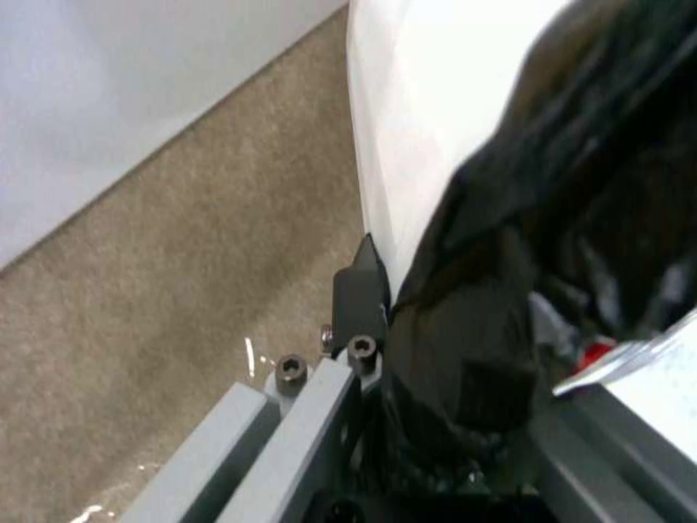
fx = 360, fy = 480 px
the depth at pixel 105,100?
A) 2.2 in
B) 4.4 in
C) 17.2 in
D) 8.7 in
D
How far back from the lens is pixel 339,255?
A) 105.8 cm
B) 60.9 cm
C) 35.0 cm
C
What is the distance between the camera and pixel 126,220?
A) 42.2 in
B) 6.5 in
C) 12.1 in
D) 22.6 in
C
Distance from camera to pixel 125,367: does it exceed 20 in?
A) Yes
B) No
B
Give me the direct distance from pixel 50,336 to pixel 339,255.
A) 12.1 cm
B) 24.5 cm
B
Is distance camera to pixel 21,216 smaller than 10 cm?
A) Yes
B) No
B
